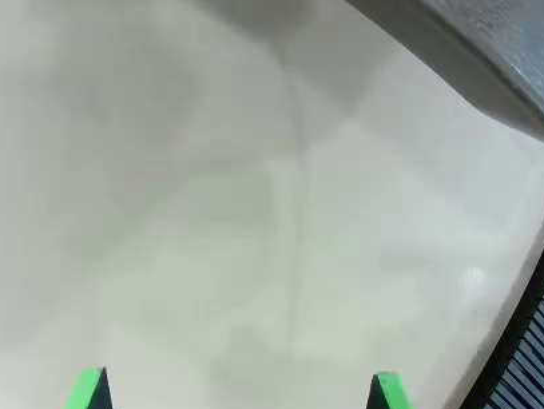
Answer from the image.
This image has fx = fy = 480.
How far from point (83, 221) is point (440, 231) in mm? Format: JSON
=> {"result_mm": 222}
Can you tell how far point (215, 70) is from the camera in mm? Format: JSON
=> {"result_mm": 293}
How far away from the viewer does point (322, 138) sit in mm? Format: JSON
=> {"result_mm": 299}
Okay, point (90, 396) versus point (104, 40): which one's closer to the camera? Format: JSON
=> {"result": "point (90, 396)"}
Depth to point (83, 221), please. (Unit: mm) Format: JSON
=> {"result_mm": 252}
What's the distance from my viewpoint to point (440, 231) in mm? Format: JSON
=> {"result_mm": 303}
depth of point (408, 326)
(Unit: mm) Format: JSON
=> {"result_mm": 282}
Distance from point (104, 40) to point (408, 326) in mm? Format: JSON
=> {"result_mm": 262}
